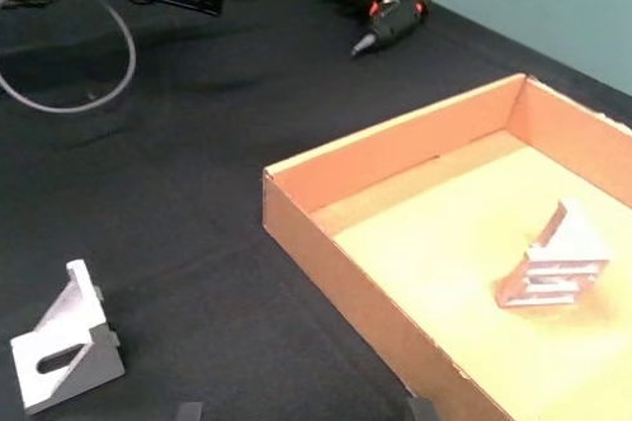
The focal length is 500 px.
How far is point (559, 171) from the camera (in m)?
0.317
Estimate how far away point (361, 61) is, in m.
0.412
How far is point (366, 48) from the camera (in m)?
0.412
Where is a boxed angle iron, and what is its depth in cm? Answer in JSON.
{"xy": [555, 264], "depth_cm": 21.8}
